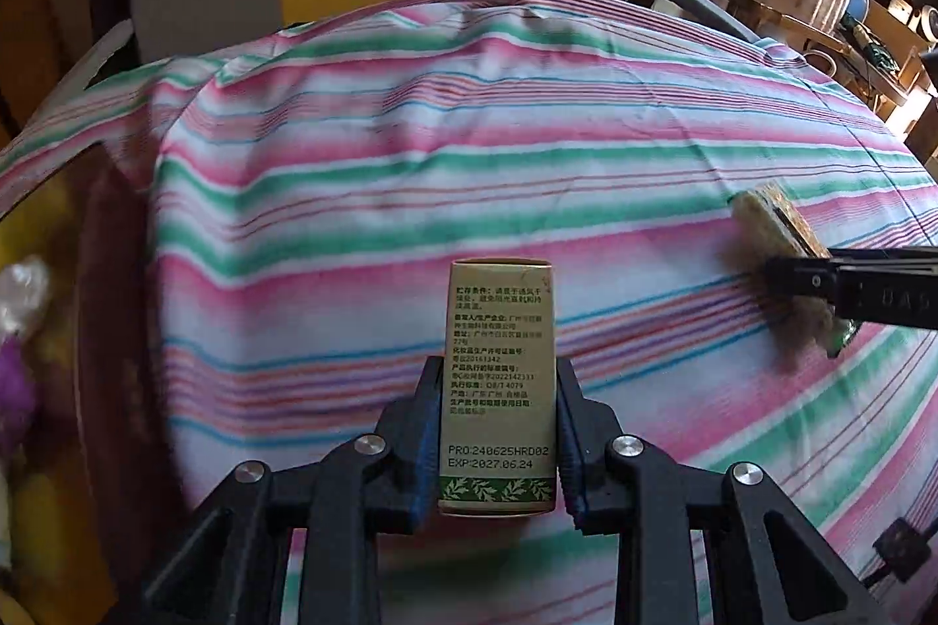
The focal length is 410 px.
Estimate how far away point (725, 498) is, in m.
0.061
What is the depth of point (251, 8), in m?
0.579
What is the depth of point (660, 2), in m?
1.010
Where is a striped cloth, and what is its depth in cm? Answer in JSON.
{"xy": [432, 168], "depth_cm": 20.0}
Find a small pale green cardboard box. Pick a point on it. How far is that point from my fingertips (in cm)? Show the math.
Where the fingertips would meet: pixel (494, 366), depth ≈ 13.1 cm
Small pale green cardboard box: pixel (499, 386), depth ≈ 9.7 cm
Ahead = object depth − fingertip depth = 9.7 − 13.1 = -3.4 cm
Right of the fingertips ≈ 0.1 cm
Down from the fingertips ≈ -0.4 cm
Distance = √(ahead² + right² + down²) = √((-3.4)² + 0.1² + (-0.4)²) = 3.4 cm
